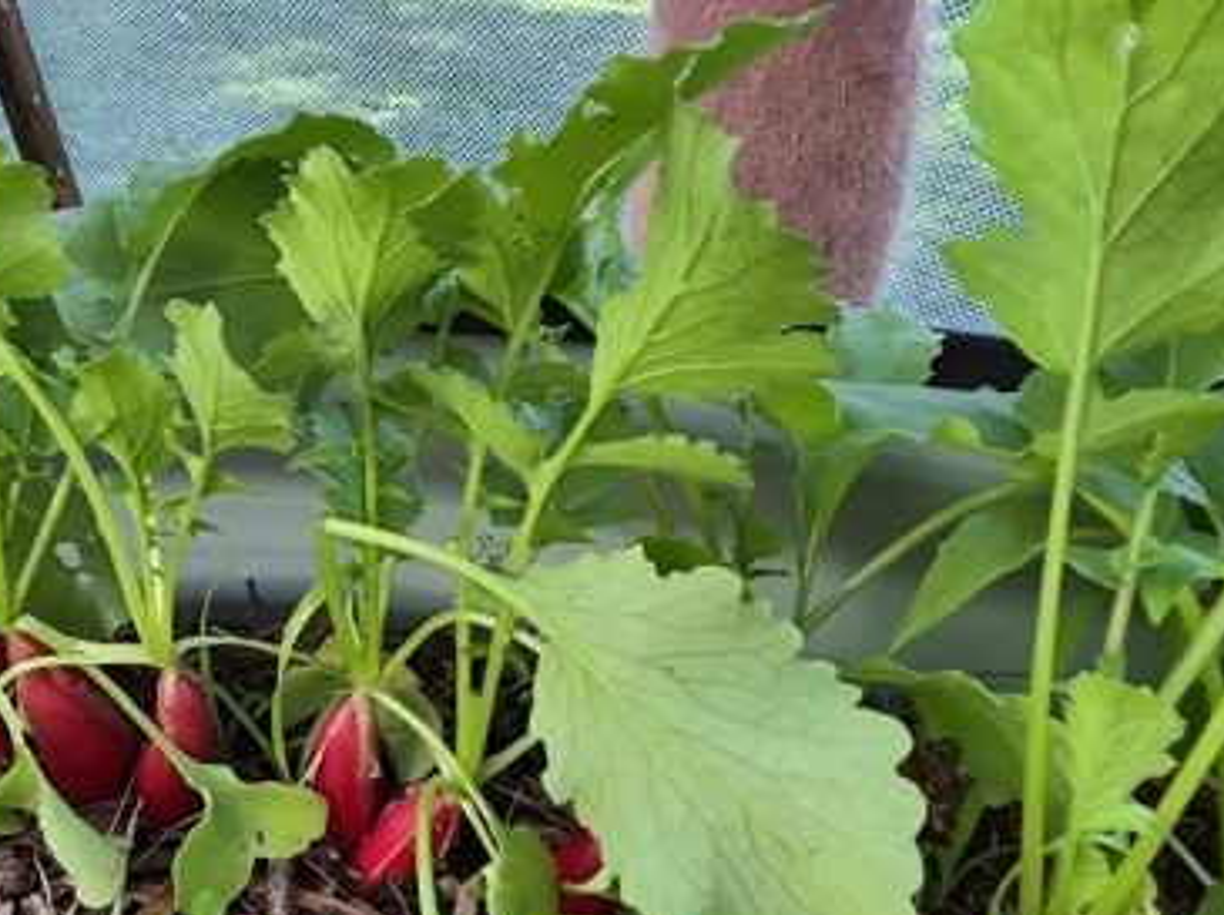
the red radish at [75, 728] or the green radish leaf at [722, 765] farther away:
the red radish
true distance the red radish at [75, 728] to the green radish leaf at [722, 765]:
7 in
